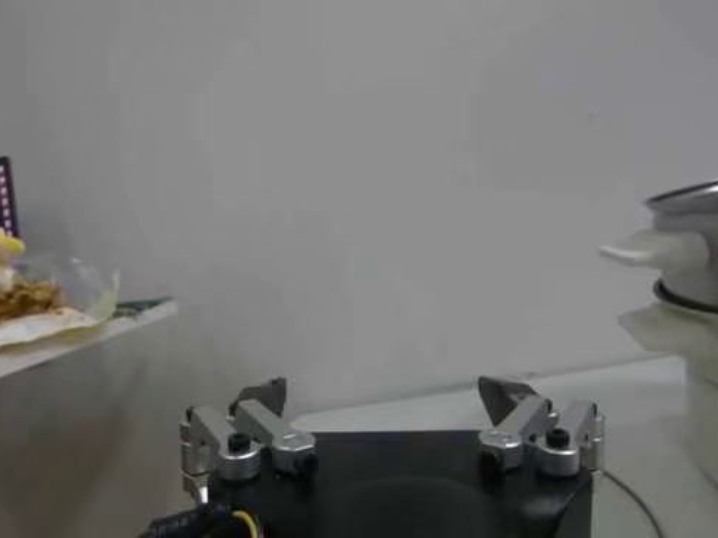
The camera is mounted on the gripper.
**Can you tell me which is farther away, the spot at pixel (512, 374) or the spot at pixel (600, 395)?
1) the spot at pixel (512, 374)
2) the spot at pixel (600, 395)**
1

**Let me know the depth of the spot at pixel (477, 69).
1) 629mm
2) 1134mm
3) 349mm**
1

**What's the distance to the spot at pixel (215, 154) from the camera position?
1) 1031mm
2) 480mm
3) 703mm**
3

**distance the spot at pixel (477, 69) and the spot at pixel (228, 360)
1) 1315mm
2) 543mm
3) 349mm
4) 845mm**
2

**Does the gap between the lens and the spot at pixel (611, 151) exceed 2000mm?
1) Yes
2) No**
2

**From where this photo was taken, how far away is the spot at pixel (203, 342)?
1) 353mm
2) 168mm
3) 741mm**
3

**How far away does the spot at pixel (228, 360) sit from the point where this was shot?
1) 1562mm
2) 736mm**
2

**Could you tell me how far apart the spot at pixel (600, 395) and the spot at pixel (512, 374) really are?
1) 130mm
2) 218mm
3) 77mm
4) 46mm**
1

